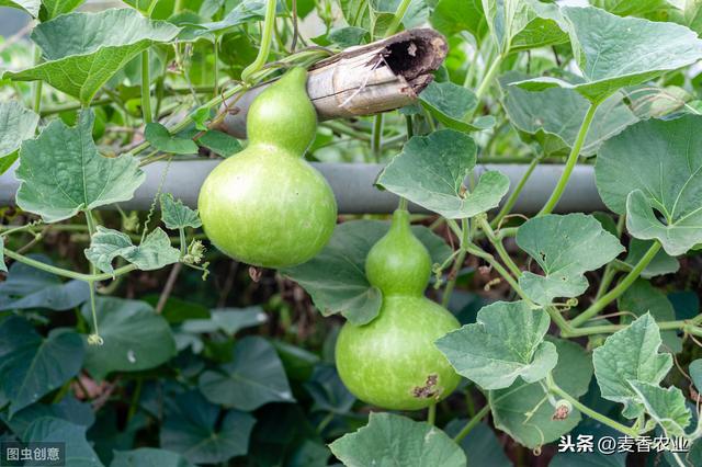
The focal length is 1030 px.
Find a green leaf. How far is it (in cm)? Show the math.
Position in the image: (92, 48)
Opposite edges: (7, 77), (171, 24)
Size in pixels = √((171 − 7)² + (77 − 24)²) = 172 px
Physical size ≈ 15.1 cm
Distance = focal length × physical size / size in pixels = 1030 × 15.1 / 172 = 90.4 cm
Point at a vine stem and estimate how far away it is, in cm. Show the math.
Position in the image: (570, 161)
Opposite edges: (543, 215), (596, 103)
Size in pixels = √((596 − 543)² + (215 − 103)²) = 124 px
Physical size ≈ 11.2 cm
Distance = focal length × physical size / size in pixels = 1030 × 11.2 / 124 = 93.0 cm
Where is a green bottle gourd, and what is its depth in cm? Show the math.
Position in the image: (272, 184)
Opposite edges: (257, 265), (292, 68)
Size in pixels = √((292 − 257)² + (265 − 68)²) = 200 px
Physical size ≈ 17.0 cm
Distance = focal length × physical size / size in pixels = 1030 × 17.0 / 200 = 87.5 cm
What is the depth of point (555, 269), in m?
0.898
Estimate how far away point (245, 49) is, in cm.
109.6
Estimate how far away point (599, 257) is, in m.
0.878
